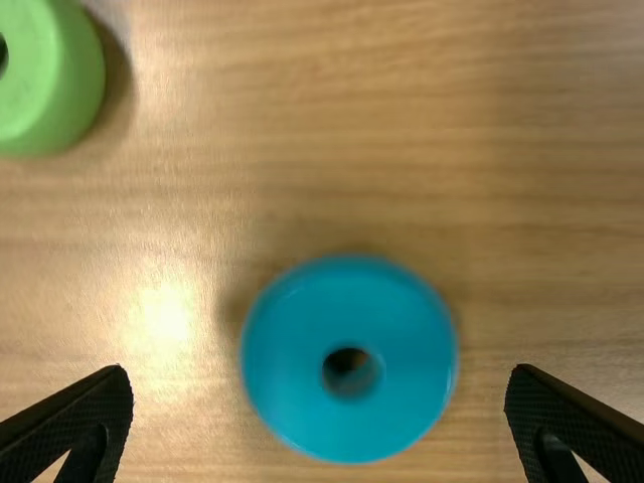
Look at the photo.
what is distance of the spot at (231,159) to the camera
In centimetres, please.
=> ~13 centimetres
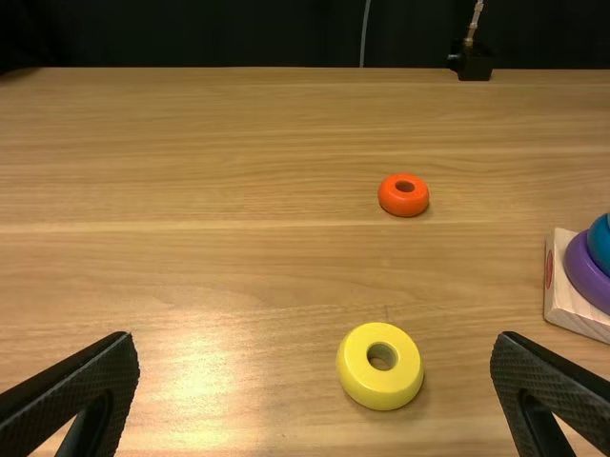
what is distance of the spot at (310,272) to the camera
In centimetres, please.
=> ~27 centimetres
